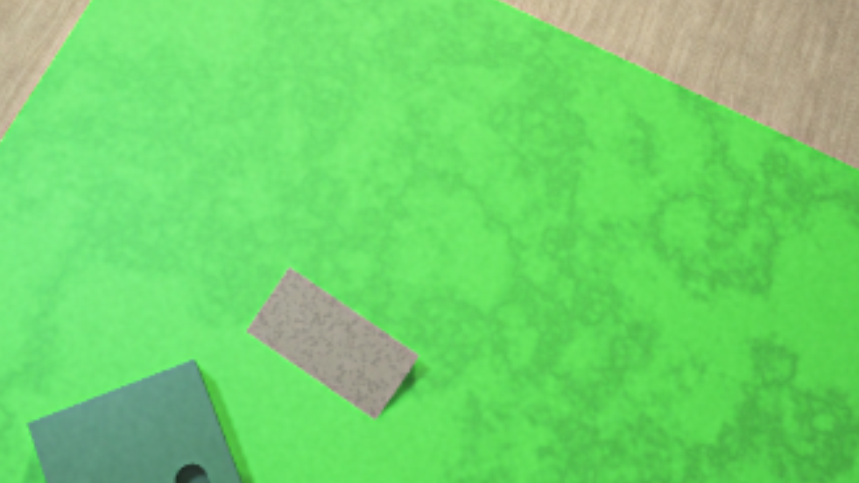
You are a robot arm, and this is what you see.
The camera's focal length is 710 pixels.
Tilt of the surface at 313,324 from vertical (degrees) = 73
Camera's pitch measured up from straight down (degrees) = 22
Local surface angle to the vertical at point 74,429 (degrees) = 90
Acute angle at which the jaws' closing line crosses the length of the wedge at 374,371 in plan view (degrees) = 35
